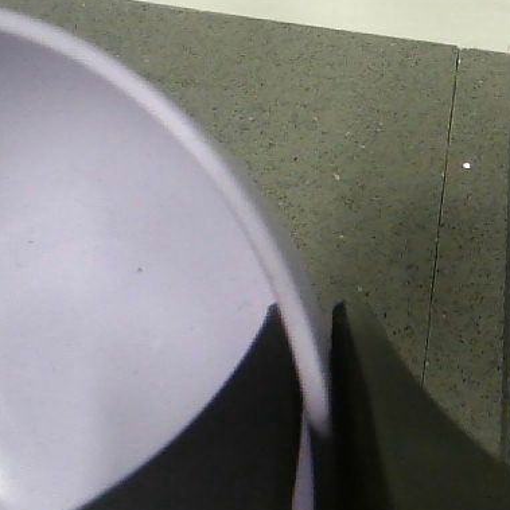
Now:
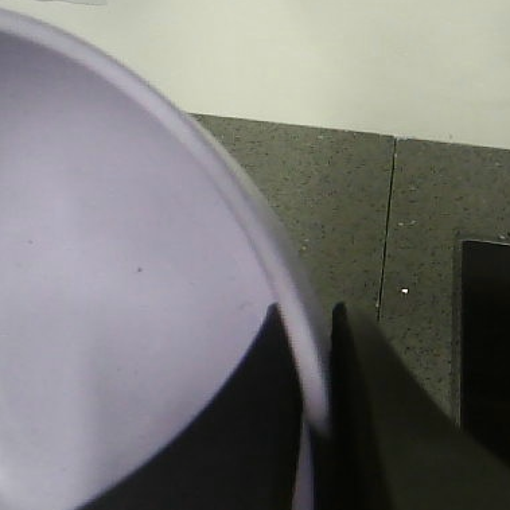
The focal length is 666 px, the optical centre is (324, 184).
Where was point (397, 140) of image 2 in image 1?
[460, 49]
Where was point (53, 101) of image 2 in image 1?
moved
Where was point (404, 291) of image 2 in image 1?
[466, 165]
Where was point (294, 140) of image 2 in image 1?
[368, 46]
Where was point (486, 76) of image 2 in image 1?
out of view
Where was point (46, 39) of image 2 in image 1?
moved
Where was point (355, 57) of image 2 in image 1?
out of view
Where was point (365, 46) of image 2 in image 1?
out of view
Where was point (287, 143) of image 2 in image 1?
[362, 48]
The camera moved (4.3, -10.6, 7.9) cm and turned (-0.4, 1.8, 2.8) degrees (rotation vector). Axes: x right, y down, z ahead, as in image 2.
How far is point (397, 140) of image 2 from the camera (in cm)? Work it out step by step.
Same point in image 1: (460, 49)
Lens distortion: small
Without the rotation = (460, 49) rotated by (0.4, -1.8, -2.8) degrees = (432, 39)
Parallax in y = 39 - 140 = -101 px
Pixels from centre = 39 - 184 = -145 px
Depth = (focal length * move down - pixels from centre * move ahead) / parallax = (666 * (-10.6) - (-145) * 7.9) / (-101) = (-7059.6 - (-1145.5)) / (-101) = -5914.1 / (-101) = 58.6 cm
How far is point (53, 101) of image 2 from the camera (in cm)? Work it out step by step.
Same point in image 1: it moved, so can't triangulate
Depth ~ 13.2 cm
